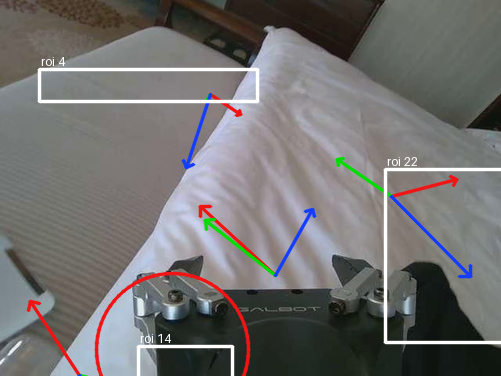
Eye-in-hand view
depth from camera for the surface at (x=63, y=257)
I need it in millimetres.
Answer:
449 mm.
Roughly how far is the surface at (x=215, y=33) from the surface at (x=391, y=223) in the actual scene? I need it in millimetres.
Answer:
2627 mm.
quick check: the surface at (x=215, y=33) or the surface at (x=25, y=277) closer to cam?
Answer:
The surface at (x=25, y=277).
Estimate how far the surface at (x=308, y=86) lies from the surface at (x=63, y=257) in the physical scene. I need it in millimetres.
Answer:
759 mm.
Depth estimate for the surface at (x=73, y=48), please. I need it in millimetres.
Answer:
1732 mm.
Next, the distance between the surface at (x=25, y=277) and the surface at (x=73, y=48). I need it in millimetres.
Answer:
1766 mm.
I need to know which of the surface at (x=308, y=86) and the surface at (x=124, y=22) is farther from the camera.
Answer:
The surface at (x=124, y=22).
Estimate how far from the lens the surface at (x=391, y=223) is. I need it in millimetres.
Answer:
530 mm.
